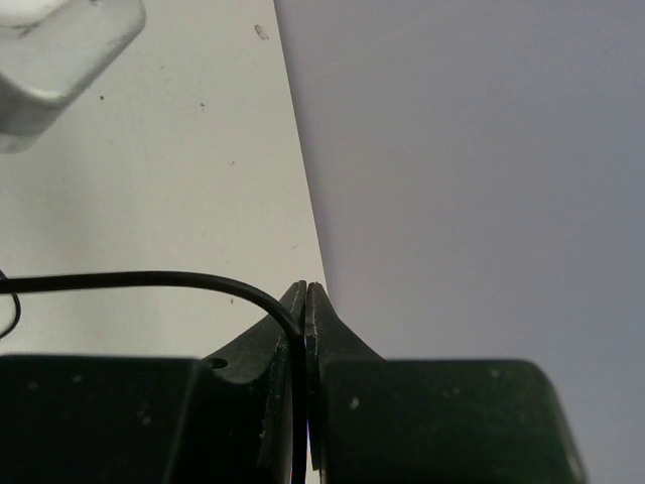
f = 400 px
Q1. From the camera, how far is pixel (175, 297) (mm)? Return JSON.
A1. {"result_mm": 491}

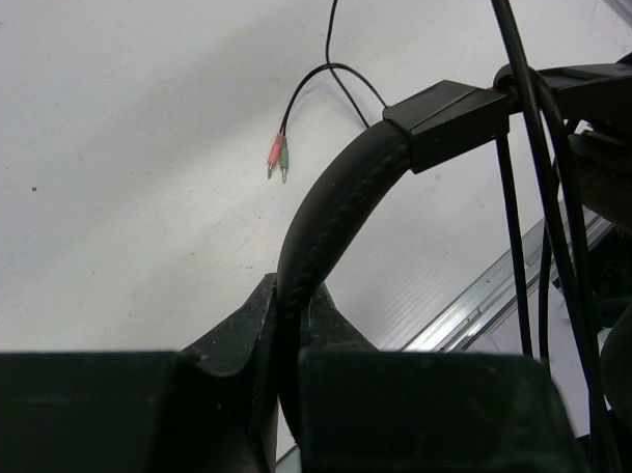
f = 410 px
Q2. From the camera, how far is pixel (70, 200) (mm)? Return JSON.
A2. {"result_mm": 395}

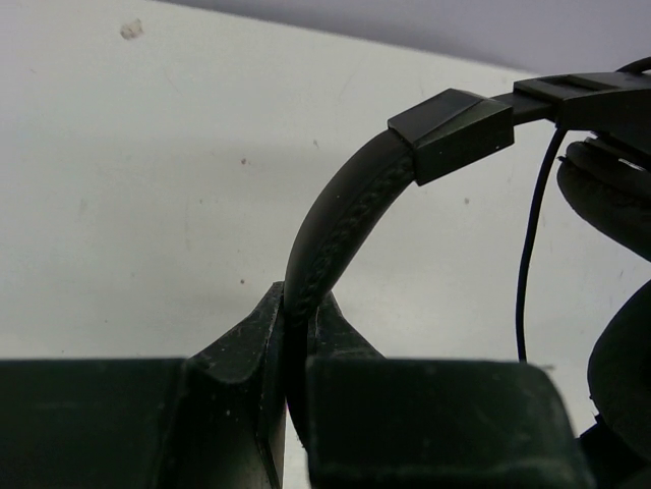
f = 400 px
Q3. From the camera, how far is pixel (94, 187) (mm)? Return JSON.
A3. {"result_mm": 435}

